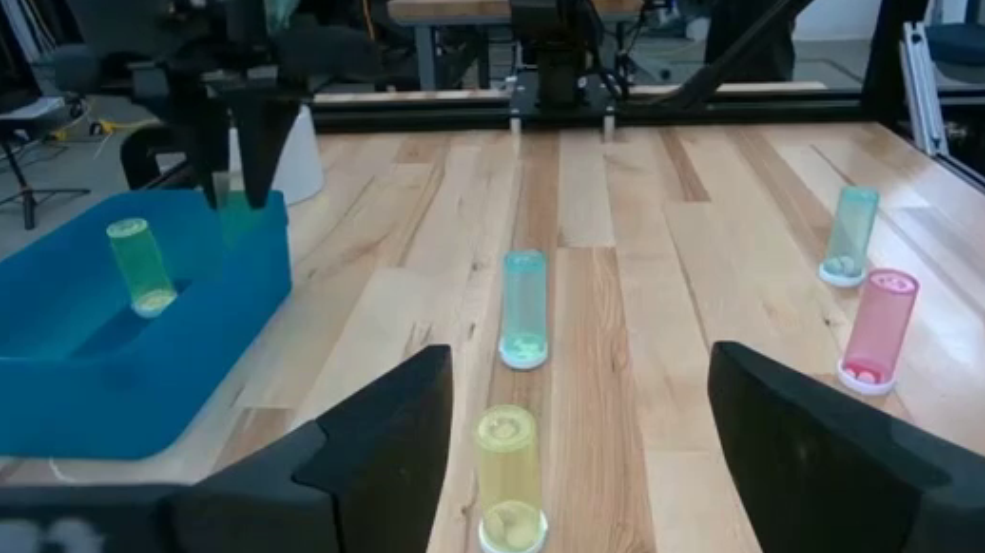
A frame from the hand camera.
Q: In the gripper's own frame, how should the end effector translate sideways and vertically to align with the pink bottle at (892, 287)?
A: In the tool frame, pointing the fingers straight at the pink bottle at (892, 287) calls for a shift of 6.5 inches right and 2.2 inches down.
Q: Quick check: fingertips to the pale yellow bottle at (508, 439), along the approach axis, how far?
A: 3.5 inches along the approach axis.
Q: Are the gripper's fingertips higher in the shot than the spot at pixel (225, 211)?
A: No.
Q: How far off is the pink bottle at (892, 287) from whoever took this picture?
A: 11.7 inches from the camera.
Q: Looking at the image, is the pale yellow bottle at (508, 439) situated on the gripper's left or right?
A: Should be left.
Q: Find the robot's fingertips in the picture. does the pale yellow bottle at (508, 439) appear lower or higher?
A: In the picture, the pale yellow bottle at (508, 439) appears lower than the robot's fingertips.
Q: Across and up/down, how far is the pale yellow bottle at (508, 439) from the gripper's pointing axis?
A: The gripper should go 0.7 inches left and 3.1 inches down.
